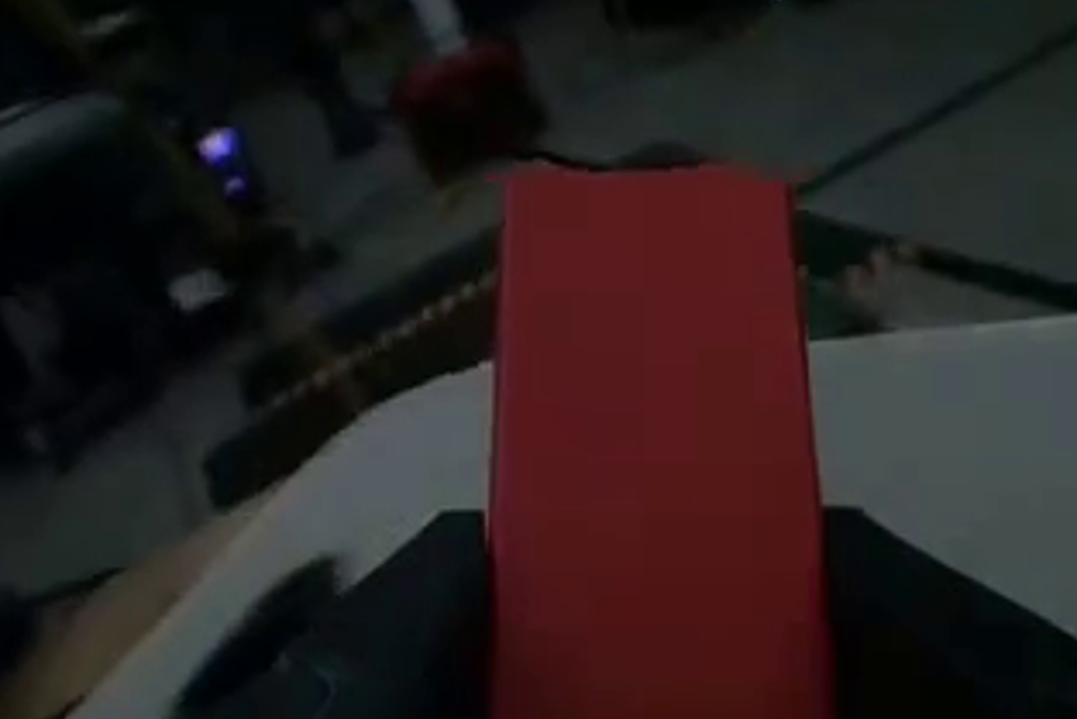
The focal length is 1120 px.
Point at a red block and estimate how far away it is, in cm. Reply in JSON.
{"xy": [658, 689], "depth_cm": 8.7}
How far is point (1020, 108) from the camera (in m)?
2.60
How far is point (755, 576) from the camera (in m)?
0.09
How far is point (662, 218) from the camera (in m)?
0.11
